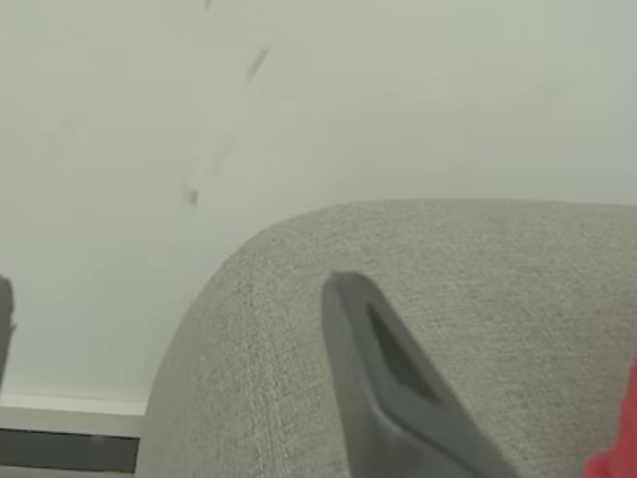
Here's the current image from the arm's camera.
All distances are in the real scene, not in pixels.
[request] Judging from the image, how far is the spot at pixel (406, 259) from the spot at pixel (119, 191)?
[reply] ~24.1 cm
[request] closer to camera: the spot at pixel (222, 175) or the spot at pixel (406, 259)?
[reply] The spot at pixel (406, 259)
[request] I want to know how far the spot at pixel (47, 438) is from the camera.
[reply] ~55.9 cm
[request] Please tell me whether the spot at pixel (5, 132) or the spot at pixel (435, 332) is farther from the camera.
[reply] The spot at pixel (5, 132)
